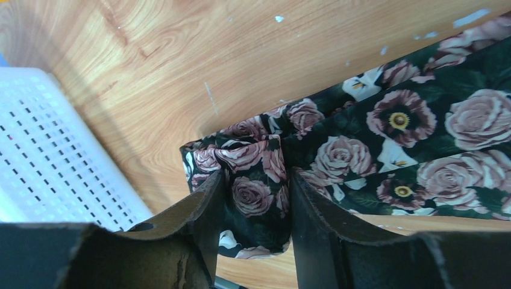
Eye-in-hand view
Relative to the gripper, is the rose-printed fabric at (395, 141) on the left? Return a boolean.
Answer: false
